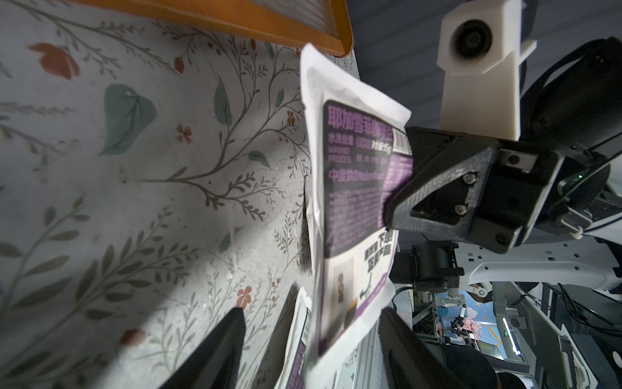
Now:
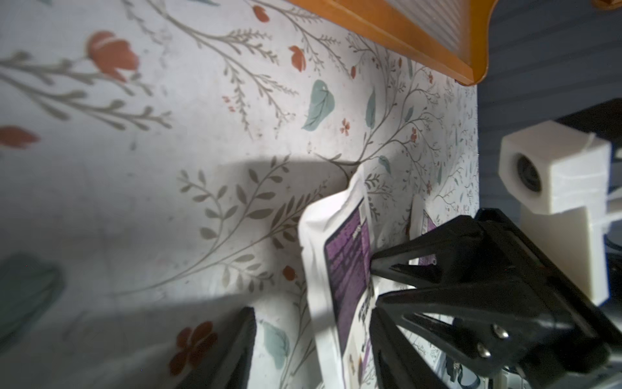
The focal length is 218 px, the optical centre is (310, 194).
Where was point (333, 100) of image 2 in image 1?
[151, 105]
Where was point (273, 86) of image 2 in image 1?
[9, 110]
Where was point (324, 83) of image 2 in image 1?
[128, 87]
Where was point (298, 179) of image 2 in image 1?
[112, 221]
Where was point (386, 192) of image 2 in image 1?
[268, 187]
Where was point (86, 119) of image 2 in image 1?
out of view
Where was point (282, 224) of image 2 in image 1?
[99, 286]
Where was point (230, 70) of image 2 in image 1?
out of view
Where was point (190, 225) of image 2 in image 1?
out of view
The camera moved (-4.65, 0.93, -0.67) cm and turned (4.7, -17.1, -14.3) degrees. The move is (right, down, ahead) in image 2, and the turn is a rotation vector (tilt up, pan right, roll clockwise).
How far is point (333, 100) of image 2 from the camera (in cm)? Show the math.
Same point in image 1: (151, 105)
Lens distortion: small
Corrected for the turn = (151, 105) rotated by (-4.7, 17.1, 14.3) degrees = (257, 112)
Disparity in x = 257 − 333 = -76 px
Pixels from centre = 257 − 310 = -53 px
Depth = (focal length × move right − pixels from centre × move ahead) / disparity = (218 × (-4.65) − (-53) × (-0.67)) / (-76) = (-1013.7 − 35.51) / (-76) = -1049.21 / (-76) = 13.8 cm
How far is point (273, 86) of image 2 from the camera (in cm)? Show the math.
Same point in image 1: (9, 110)
Lens distortion: small, but non-square pixels can throw off triangulation
Estimated depth ≈ 10.4 cm
